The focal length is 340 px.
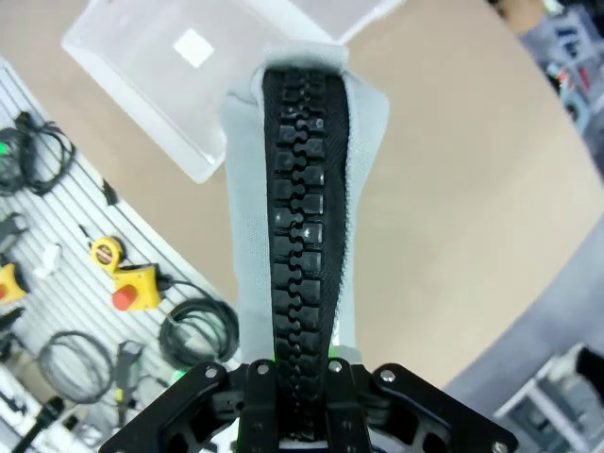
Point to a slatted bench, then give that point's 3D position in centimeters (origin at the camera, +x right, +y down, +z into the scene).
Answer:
[75, 283], at (-47.7, 10.4, 61.0)

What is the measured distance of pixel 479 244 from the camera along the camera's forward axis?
470 mm

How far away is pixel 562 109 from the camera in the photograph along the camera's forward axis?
0.420m

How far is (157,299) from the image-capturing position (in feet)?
1.901

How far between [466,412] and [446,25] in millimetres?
493

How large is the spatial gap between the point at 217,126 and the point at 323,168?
36.9cm

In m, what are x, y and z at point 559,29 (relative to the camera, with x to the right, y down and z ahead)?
(1.251, -0.996, 1.105)

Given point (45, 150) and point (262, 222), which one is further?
point (45, 150)

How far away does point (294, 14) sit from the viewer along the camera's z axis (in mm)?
325

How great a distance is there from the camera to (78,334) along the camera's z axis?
2.066ft

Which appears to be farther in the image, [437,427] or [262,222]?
[262,222]

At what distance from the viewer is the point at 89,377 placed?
2.148ft

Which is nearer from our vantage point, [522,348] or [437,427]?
[437,427]

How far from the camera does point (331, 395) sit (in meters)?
0.091

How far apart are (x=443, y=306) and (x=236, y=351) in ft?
1.276

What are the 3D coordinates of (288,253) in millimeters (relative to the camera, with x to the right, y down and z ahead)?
(-4, 5, 95)

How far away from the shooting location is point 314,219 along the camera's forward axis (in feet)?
0.306

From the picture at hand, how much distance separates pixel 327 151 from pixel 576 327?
2.196 meters

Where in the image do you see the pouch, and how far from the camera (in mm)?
(302, 190), 92 mm
